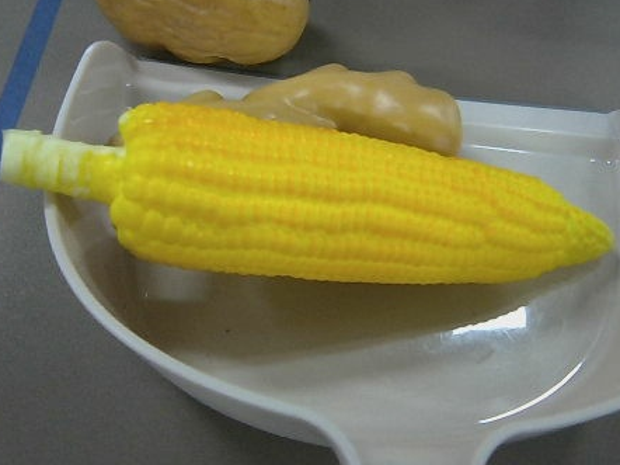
Is the yellow corn cob farther from the right or left edge of the photo?
Answer: right
Is the strip of image to the left of the yellow corn cob wider than the strip to its right?
Answer: no
